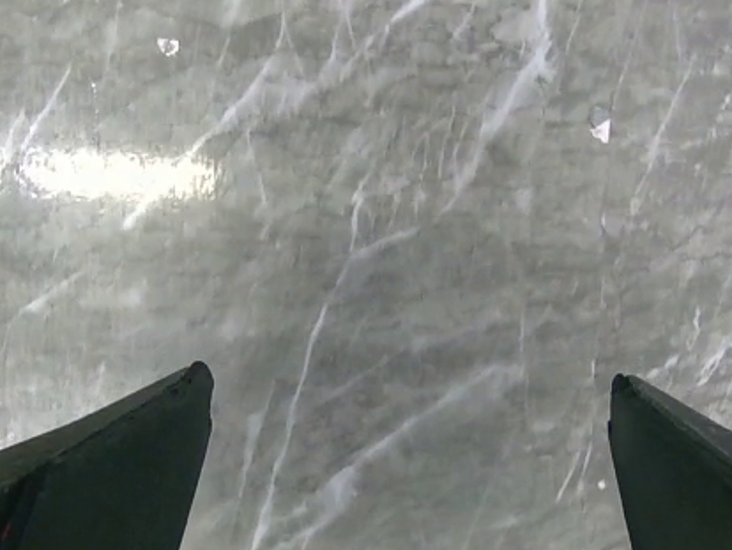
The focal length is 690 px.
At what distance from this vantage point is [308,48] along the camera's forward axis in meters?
0.268

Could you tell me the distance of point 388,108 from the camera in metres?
0.276

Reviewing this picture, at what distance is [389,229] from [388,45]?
2.81 inches

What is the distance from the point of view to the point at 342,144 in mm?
273

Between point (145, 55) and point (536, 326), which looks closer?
point (145, 55)

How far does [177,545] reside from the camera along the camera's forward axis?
0.434 feet

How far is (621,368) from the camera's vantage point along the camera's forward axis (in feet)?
0.995

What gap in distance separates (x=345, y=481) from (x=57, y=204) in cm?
15.0

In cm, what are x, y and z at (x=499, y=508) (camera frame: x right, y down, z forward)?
(5.9, 10.3, 29.6)

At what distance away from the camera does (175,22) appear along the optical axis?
259 millimetres

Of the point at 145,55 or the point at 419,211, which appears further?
the point at 419,211

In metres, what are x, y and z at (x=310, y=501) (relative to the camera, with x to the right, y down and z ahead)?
(-0.022, 0.092, 0.280)

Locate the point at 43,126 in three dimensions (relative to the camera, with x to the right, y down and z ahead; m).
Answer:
(-0.111, -0.051, 0.253)

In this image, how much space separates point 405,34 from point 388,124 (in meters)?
0.036

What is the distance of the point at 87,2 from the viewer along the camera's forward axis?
0.253 meters

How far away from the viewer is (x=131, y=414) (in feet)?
0.382

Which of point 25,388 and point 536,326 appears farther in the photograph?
point 536,326

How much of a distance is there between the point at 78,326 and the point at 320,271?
0.089 meters

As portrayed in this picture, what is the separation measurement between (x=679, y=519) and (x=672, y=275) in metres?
0.227

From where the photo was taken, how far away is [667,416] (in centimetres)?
11.0

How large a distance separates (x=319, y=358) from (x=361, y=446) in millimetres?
41
